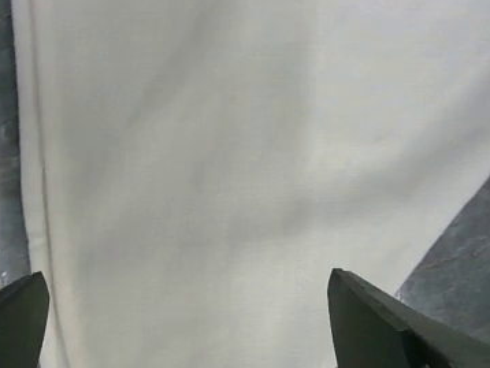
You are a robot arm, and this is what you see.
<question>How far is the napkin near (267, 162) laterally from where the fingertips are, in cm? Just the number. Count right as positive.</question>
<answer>4.0</answer>
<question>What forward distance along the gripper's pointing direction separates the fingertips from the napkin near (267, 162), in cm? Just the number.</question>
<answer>11.5</answer>
